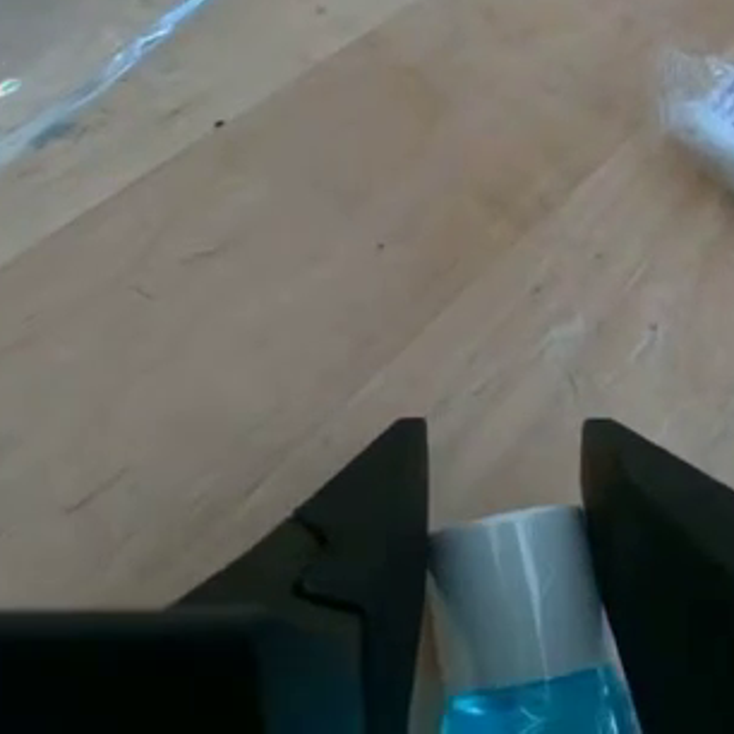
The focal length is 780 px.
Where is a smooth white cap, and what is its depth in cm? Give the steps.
Location: (516, 598)
Opposite edges: (499, 517), (529, 679)
Size in pixels = √((529 - 499)² + (679 - 517)²) = 165 px
Real size ≈ 1.9 cm
Depth = focal length × real size / size in pixels = 780 × 1.9 / 165 = 9.0 cm
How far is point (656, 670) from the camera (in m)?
0.080
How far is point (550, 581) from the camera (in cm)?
9.4
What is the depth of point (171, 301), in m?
0.114
